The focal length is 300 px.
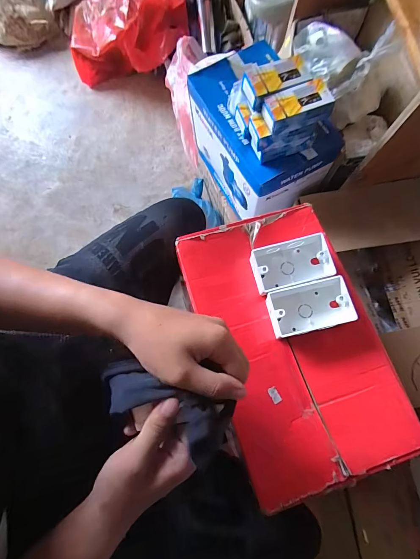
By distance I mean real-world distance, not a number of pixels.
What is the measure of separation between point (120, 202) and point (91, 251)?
26.18 inches

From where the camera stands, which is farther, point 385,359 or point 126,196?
point 126,196

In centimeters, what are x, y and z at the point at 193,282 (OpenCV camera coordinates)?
(-2.4, 0.5, 44.2)

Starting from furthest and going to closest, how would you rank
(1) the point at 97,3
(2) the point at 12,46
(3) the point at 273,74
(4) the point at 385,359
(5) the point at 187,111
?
(2) the point at 12,46, (1) the point at 97,3, (5) the point at 187,111, (3) the point at 273,74, (4) the point at 385,359

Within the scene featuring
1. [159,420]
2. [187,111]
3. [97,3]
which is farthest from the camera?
[97,3]

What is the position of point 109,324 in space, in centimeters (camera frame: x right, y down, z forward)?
(-8.7, 3.9, 26.2)

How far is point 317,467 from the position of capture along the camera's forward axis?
374mm

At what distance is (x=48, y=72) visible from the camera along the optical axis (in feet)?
3.921

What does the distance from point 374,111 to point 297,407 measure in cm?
70.8

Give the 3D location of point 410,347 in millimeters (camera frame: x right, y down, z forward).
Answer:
(395, 134, 598)

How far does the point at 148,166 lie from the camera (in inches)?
44.35

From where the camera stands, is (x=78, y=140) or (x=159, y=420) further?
(x=78, y=140)

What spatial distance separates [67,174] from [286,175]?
33.36 inches

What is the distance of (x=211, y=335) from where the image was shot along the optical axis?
0.838 ft

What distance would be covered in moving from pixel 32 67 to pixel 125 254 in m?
1.207

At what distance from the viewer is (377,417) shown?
0.397 meters

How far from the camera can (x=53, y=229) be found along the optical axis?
3.464ft

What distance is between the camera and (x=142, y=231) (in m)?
0.504

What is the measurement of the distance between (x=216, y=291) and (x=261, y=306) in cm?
7.3

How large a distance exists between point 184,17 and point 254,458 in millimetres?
1379

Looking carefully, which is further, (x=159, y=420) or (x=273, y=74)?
(x=273, y=74)

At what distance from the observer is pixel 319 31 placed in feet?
2.126

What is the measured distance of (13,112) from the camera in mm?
1137
